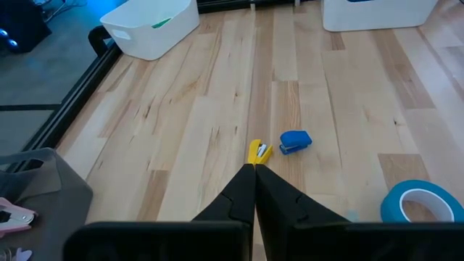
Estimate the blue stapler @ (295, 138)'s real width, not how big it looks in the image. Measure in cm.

Probably around 2.6 centimetres.

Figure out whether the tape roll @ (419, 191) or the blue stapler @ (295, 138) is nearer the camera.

It's the tape roll.

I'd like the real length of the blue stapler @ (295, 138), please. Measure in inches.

It comes to about 1.5 inches.

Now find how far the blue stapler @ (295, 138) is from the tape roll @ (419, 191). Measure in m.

About 0.135 metres apart.

